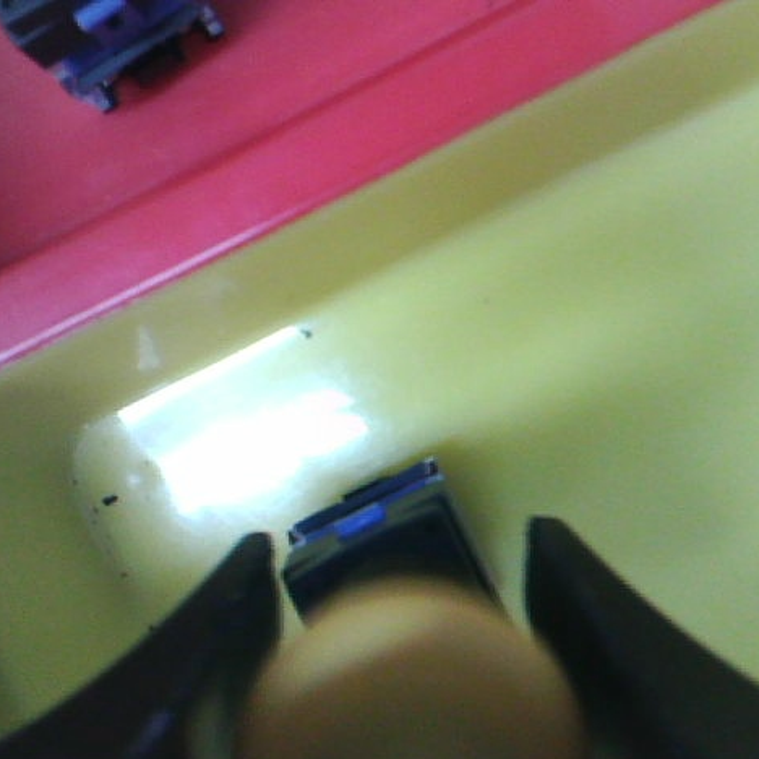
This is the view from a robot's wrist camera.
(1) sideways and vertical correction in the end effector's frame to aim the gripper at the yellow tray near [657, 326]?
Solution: Right by 5.0 centimetres, up by 2.2 centimetres
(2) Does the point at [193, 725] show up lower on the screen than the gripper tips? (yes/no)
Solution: Yes
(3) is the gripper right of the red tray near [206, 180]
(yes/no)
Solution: Yes
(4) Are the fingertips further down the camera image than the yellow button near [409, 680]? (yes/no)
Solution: No
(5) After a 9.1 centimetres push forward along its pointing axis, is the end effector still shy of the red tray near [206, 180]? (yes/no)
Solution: No
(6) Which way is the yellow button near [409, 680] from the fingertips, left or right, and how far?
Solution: Left by 0.1 centimetres
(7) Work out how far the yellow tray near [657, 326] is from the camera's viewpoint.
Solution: About 16.2 centimetres
